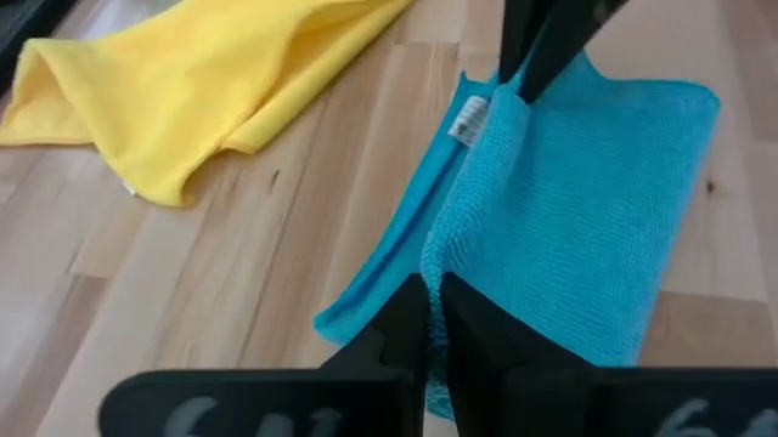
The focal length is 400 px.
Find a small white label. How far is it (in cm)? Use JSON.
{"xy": [471, 119], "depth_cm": 18.8}
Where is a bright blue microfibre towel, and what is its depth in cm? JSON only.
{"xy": [541, 211], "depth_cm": 16.3}
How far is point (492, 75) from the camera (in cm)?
22.1
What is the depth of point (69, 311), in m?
0.22
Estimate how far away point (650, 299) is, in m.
0.15
